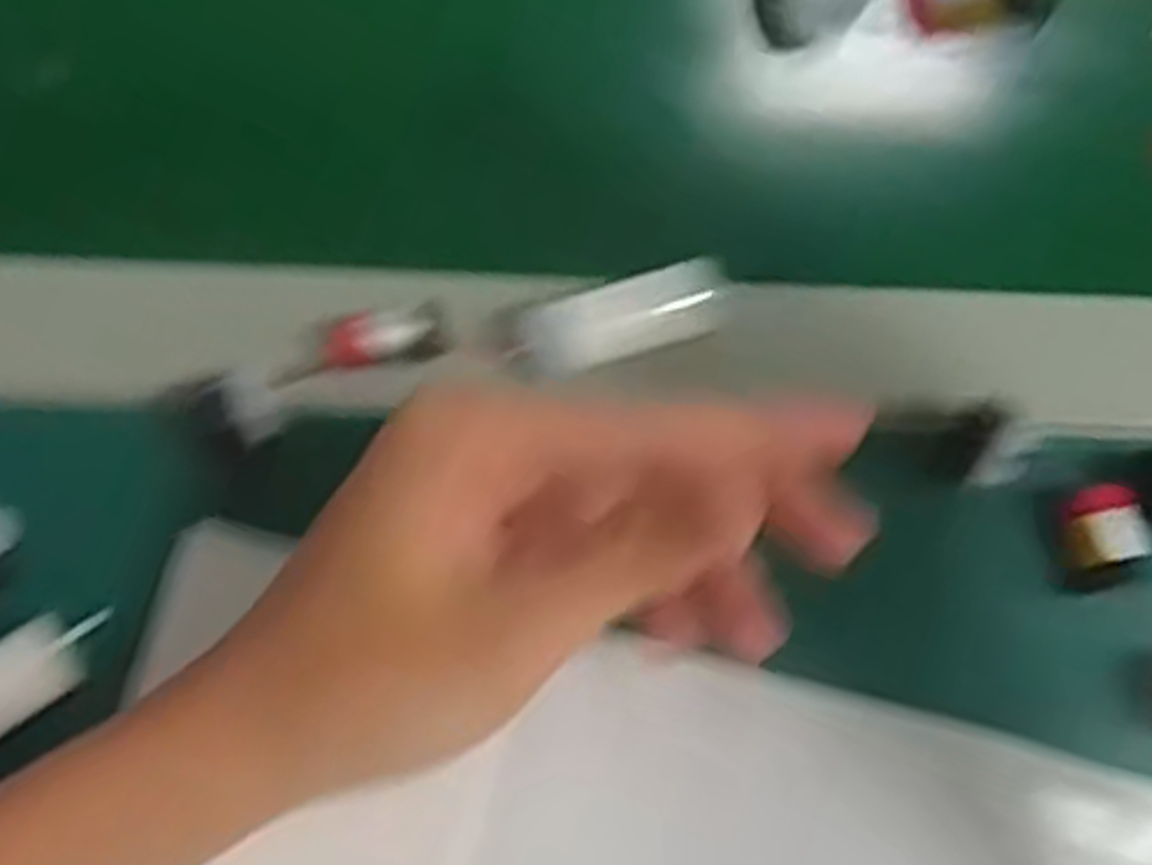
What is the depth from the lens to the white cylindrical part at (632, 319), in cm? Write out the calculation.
Opposite edges: (507, 354), (729, 287)
Physical size across the view ≈ 6.2 cm
Size in pixels = √((729 − 507)² + (354 − 287)²) = 232 px
Focal length ≈ 1320 px
Depth = focal length × physical size ÷ size in pixels = 1320 × 6.2 ÷ 232 = 35.3 cm
